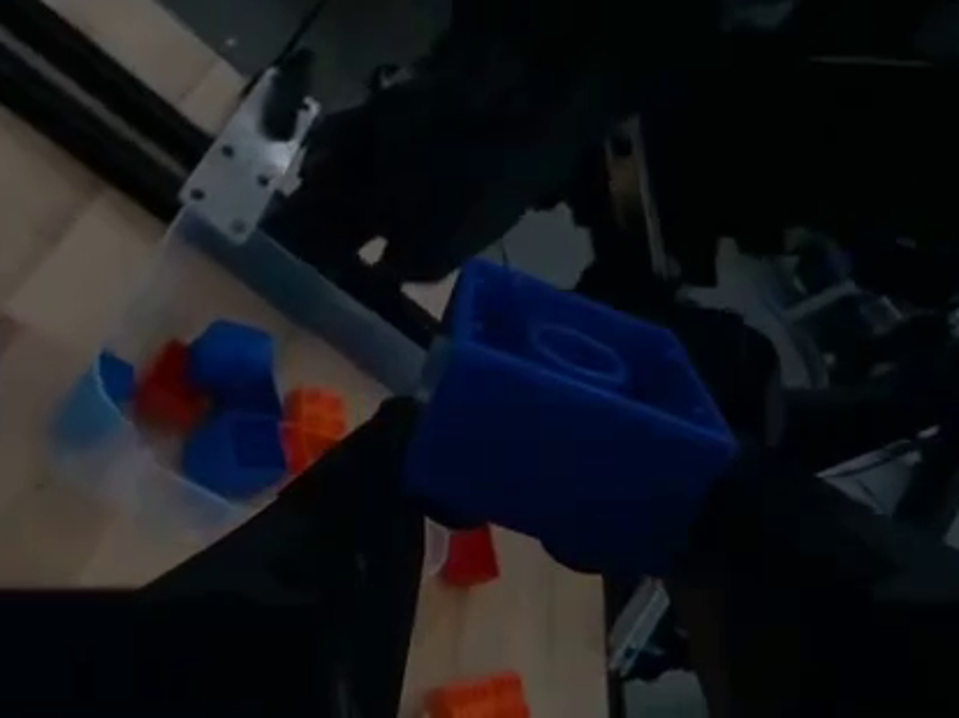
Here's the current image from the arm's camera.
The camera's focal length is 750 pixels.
### To get the red block at (170, 397) out of the picture by the longest sideways route, do I slide it right or left?
Right.

### For the red block at (170, 397) to come early in a sideways sweep across the picture, which side should the sweep start on, left or right?
Left.

### Panning which way, left or right, would be a mistake if you want the small blue block at (230, 452) centred in the shot?
Right.

